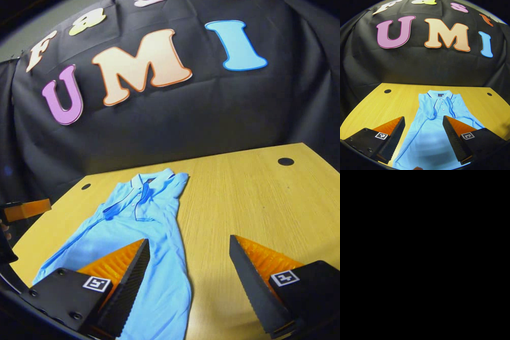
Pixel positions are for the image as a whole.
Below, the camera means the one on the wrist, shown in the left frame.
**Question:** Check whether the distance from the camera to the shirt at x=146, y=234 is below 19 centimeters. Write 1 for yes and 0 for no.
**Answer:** 0

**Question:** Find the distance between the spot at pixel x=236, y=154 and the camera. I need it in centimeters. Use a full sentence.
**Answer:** The estimated depth of the spot at pixel x=236, y=154 from the camera is 56.0 centimeters.

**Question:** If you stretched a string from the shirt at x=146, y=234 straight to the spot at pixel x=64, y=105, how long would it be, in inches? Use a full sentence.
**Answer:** Measured in 3D, the distance from the shirt at x=146, y=234 to the spot at pixel x=64, y=105 is 27.7 inches.

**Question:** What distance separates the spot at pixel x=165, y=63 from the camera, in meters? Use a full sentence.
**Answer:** From where the picture was taken, the spot at pixel x=165, y=63 is about 0.456 meters away.

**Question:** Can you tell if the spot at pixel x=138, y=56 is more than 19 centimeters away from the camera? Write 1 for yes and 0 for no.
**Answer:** 1

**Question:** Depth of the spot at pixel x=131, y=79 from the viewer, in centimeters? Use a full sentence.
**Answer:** In camera coordinates, the spot at pixel x=131, y=79 has a depth of 50.4 centimeters.

